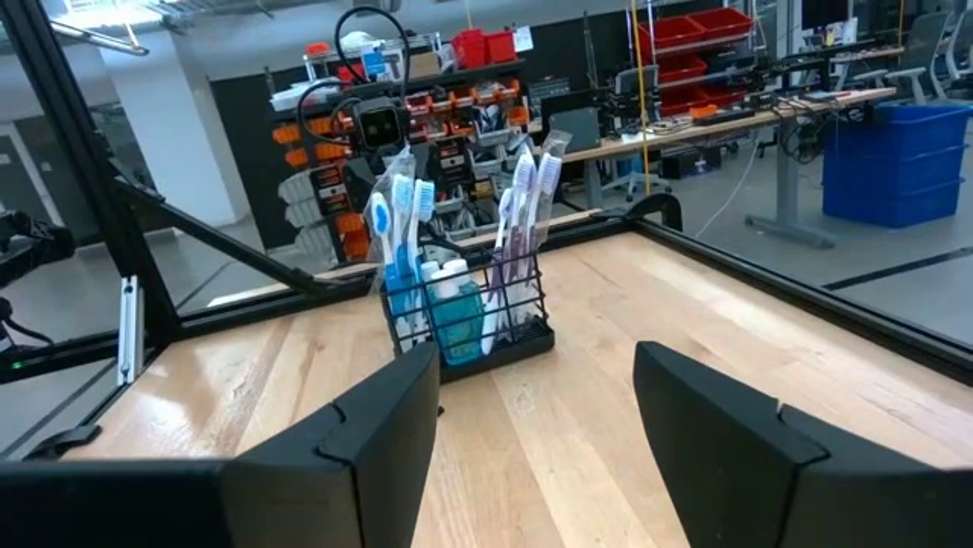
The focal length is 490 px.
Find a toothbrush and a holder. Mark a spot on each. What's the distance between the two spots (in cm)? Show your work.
Toothbrush: at (494, 318), depth ≈ 46.7 cm
Holder: at (505, 279), depth ≈ 46.3 cm
Gap in the image plane ≈ 3.9 cm
Depth gap = 46.7 − 46.3 = 0.4 cm
Total distance = √(gap in the image plane² + depth gap²) = √(3.9² + 0.4²) = 3.9 cm
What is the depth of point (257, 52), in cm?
431.3
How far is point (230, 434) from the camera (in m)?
0.450
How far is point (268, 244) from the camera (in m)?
4.197
